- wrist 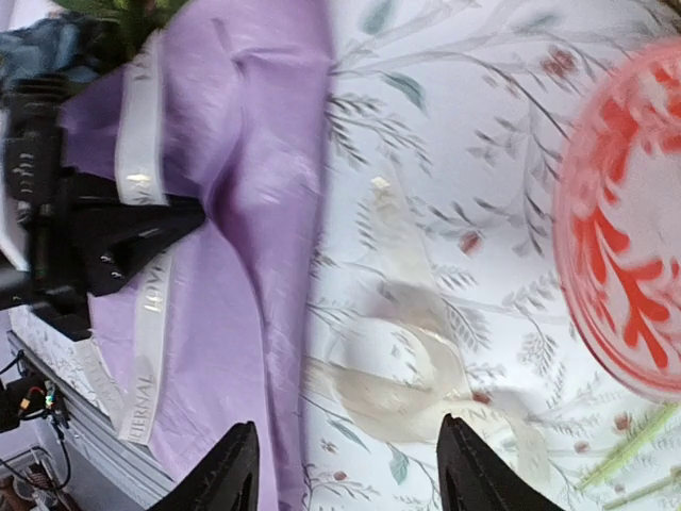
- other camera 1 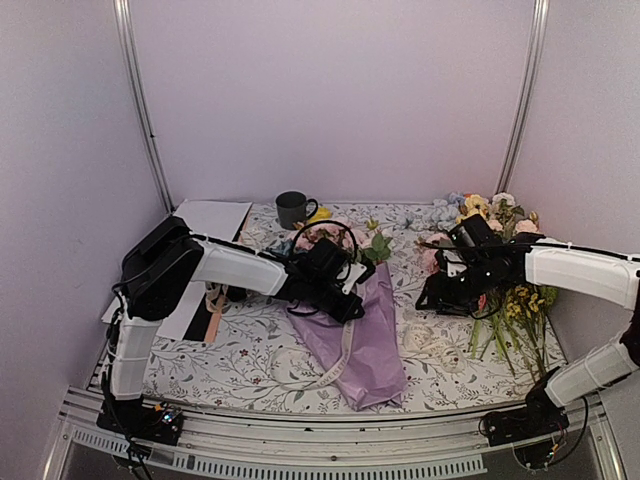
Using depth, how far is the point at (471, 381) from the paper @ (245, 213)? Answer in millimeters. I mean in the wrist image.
142mm
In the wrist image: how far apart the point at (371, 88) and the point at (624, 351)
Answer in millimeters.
174mm
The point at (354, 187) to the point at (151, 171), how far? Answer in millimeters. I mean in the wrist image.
105mm
